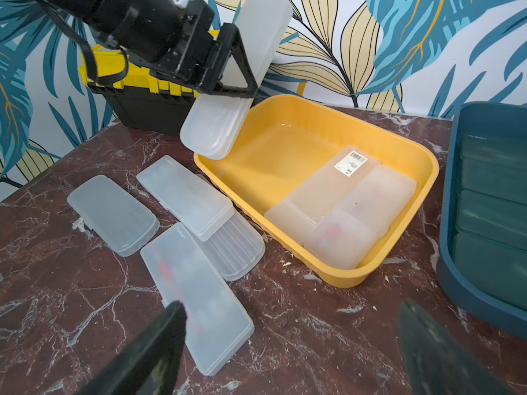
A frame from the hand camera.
direction to move the frosted white pencil case at pixel (211, 129) to reach the yellow storage box at pixel (343, 279), left or right: right
The answer for where the frosted white pencil case at pixel (211, 129) is vertically in the image relative to the yellow storage box at pixel (343, 279) is up.
From the camera's view, the hand is located, with respect to the barcode sticker, on the left.
